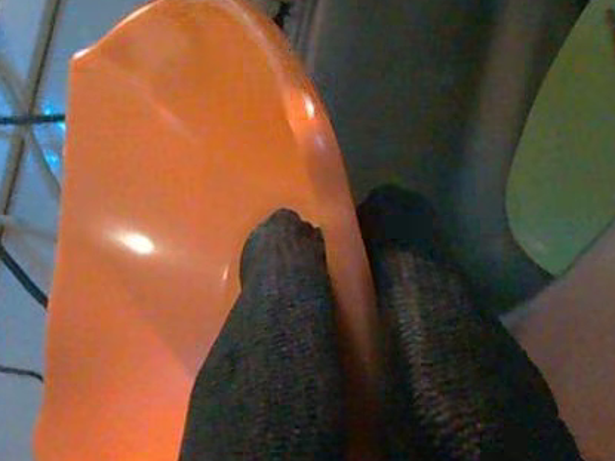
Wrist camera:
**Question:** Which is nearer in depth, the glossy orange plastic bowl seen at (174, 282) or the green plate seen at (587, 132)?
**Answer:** the glossy orange plastic bowl

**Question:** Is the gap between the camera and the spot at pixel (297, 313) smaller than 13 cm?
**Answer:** yes

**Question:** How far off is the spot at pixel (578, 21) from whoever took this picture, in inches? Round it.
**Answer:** 16 in

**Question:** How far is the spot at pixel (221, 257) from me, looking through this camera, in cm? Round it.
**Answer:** 18 cm

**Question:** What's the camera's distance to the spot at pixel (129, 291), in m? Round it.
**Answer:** 0.21 m

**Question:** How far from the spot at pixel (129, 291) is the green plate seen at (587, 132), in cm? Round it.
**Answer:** 30 cm

